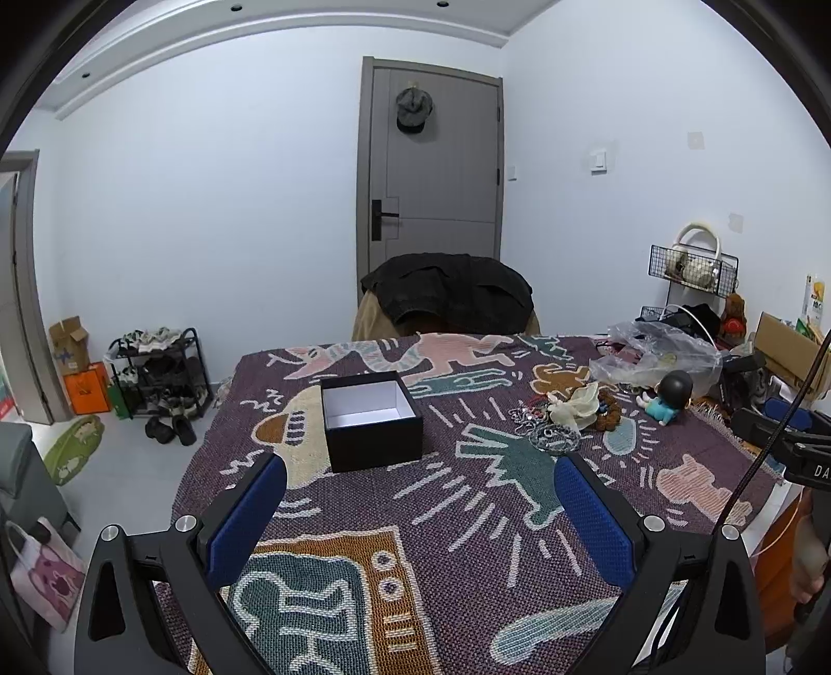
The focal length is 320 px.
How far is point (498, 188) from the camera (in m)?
1.741
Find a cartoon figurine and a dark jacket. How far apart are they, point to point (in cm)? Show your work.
Cartoon figurine: at (673, 390), depth ~ 37.0 cm
Dark jacket: at (477, 294), depth ~ 86.3 cm
Gap across the image ~ 32.1 cm
Depth gap = 86.3 - 37.0 = 49.3 cm
Distance = sqrt(gap across the image**2 + depth gap**2) = sqrt(32.1**2 + 49.3**2) = 58.8 cm
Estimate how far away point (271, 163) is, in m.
1.357
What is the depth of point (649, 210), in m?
0.803
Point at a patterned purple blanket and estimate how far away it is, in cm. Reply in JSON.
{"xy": [451, 563], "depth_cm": 22.8}
